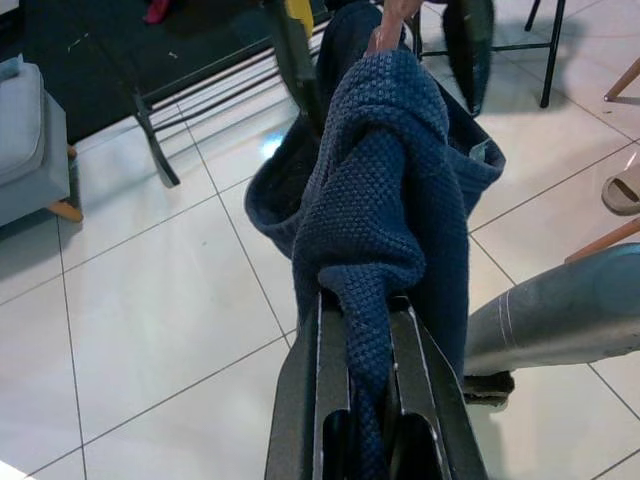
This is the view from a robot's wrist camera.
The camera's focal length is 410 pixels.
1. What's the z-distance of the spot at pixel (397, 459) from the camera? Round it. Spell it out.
Seven centimetres.
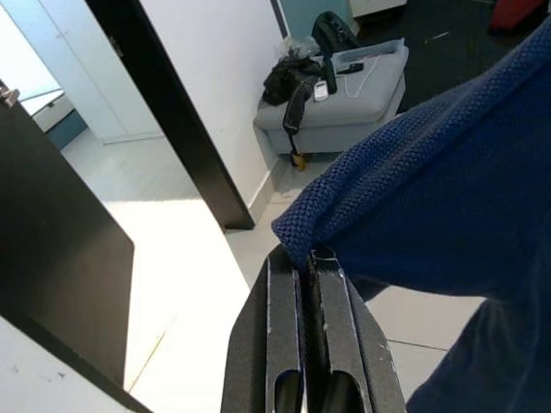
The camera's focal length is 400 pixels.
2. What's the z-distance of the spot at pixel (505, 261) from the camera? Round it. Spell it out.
Thirteen centimetres.
